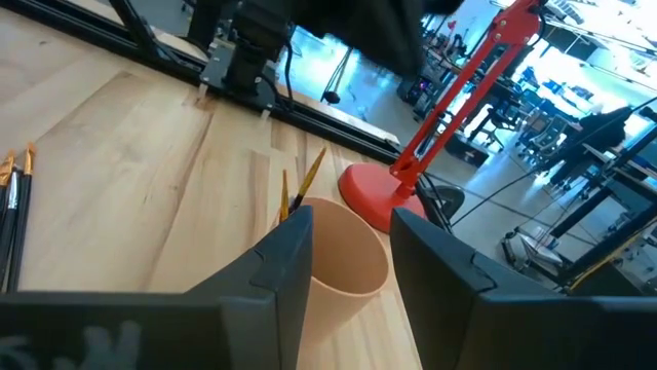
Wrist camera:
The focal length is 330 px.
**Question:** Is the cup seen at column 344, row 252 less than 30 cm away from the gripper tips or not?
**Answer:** yep

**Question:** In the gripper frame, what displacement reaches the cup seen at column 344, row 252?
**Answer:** 0.2 cm right / 7.1 cm down / 11.0 cm forward

